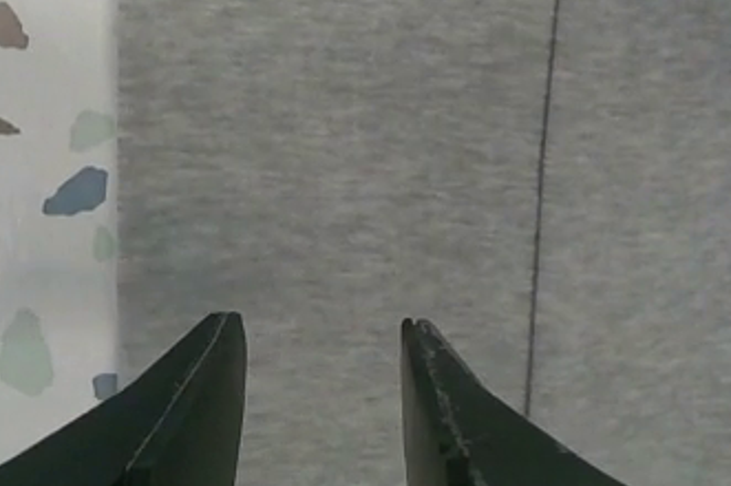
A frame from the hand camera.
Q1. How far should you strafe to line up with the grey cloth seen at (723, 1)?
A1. That's 10.5 cm to the right.

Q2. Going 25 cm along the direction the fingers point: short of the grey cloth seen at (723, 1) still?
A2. No.

